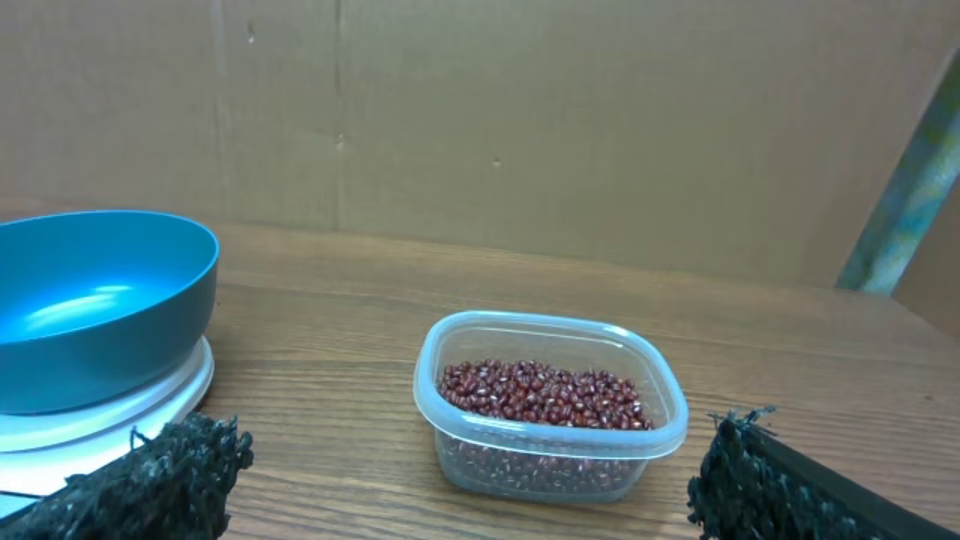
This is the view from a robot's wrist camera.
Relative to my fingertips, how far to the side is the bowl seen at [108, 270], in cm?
Left: 27.7 cm
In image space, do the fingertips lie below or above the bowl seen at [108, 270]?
Below
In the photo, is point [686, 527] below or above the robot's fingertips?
Below
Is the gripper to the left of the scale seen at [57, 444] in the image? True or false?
False
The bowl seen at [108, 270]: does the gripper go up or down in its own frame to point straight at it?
Down
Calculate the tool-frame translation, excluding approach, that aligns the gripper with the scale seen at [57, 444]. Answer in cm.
Left: 22.8 cm and down: 12.6 cm
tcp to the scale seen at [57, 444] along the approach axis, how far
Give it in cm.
12.6 cm
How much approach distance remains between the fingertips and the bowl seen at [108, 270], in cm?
25.5 cm
